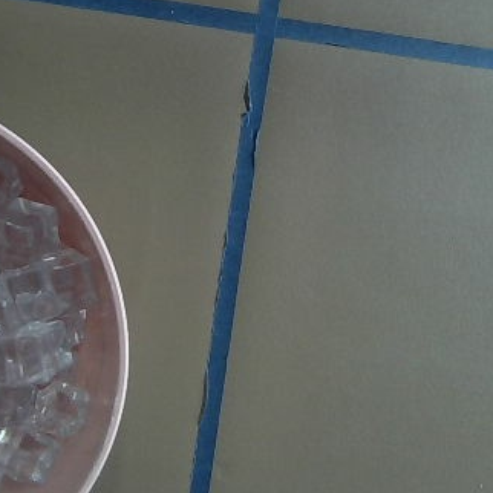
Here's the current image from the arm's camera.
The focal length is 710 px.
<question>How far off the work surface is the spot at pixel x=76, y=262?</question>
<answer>5.6cm</answer>
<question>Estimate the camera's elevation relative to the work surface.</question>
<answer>36.3cm</answer>
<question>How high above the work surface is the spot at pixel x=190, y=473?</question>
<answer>0.0cm</answer>
